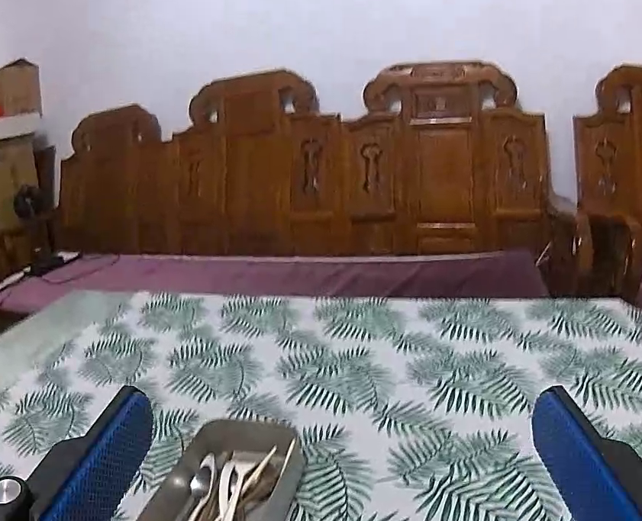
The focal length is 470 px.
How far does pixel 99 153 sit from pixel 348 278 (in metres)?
1.354

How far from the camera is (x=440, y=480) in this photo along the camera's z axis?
47.6 centimetres

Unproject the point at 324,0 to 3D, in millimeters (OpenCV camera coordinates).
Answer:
(5, -951, 1535)

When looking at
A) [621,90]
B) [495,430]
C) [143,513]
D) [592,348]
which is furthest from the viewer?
[621,90]

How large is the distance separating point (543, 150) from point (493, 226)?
31.2 centimetres

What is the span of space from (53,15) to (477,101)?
2.079 meters

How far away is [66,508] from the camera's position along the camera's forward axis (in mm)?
72

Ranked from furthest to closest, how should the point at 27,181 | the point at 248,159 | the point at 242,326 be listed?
the point at 27,181
the point at 248,159
the point at 242,326

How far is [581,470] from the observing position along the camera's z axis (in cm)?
8.5

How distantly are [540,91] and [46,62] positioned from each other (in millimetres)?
2296

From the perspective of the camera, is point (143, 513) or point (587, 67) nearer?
point (143, 513)

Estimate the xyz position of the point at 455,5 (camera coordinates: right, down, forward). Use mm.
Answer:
(455, -883, 1409)

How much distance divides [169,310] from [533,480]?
0.824 meters

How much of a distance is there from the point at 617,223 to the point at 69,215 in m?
2.224

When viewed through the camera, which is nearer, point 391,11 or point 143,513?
point 143,513

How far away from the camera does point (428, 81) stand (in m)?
1.495

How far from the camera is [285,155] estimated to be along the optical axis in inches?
66.54

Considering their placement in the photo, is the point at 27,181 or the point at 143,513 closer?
the point at 143,513

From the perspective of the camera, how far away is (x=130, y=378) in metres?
0.746

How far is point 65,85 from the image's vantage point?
198.9 cm

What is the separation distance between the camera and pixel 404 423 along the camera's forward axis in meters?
0.584

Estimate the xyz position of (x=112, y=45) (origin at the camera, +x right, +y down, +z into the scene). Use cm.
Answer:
(-96.3, -98.1, 184.4)

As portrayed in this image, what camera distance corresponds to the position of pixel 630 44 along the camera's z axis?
4.087 feet
